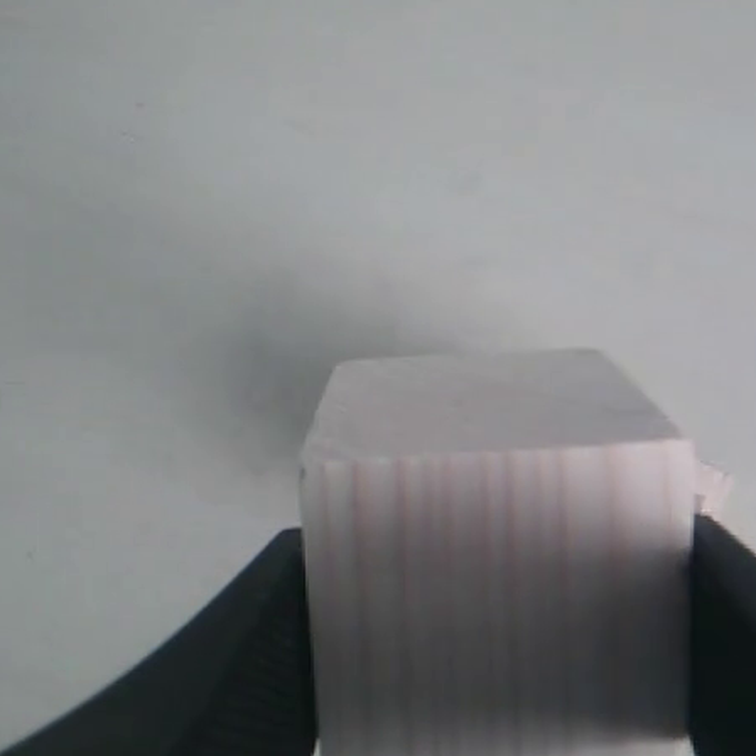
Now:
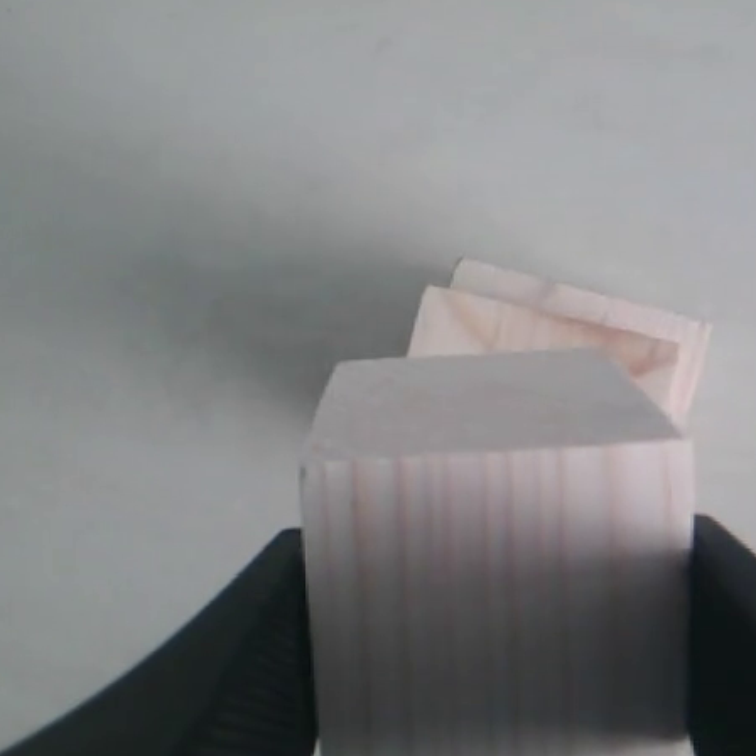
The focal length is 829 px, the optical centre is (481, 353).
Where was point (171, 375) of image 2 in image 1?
[238, 439]
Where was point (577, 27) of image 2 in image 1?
[645, 189]
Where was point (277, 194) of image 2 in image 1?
[359, 293]
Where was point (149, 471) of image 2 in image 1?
[203, 524]
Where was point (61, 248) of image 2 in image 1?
[161, 313]
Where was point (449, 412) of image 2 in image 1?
moved
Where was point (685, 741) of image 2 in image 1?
on the gripper
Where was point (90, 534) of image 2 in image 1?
[139, 574]
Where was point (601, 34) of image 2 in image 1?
[665, 197]
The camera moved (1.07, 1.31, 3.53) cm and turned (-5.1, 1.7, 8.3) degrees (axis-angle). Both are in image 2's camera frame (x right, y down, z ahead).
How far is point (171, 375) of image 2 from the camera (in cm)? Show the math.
Match in image 1: (238, 439)
Lens distortion: small
Corrected for the turn = (238, 439) rotated by (5.1, -1.7, -8.3) degrees = (223, 402)
Disparity in x = 223 - 171 = 52 px
Pixels from centre = 223 - 481 = -258 px
Depth = (focal length · move right - pixels from centre · move ahead) / disparity = (829 · 1.07 - (-258) · 3.53) / 52 = (887.03 - (-910.74)) / 52 = 1797.77 / 52 = 34.6 cm
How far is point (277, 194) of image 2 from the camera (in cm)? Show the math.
Match in image 1: (359, 293)
Lens distortion: small
Corrected for the turn = (359, 293) rotated by (5.1, -1.7, -8.3) degrees = (320, 238)
Disparity in y = 238 - 194 = 44 px
Pixels from centre = 238 - 353 = -115 px
Depth = (focal length · move down - pixels from centre · move ahead) / disparity = (829 · 1.31 - (-115) · 3.53) / 44 = (1085.99 - (-405.95)) / 44 = 1491.94 / 44 = 33.9 cm
